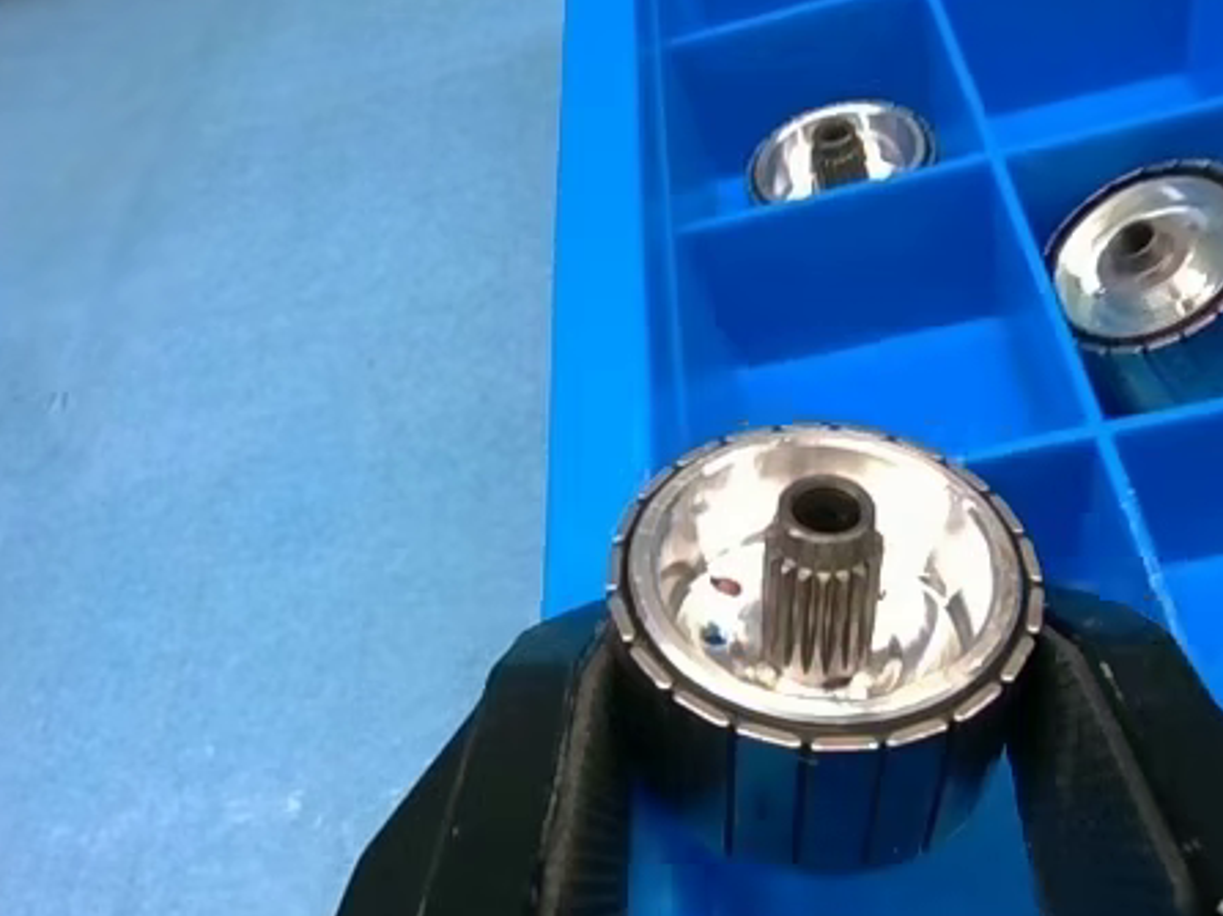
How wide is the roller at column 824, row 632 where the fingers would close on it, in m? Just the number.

0.034

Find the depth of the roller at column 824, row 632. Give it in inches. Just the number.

3.5

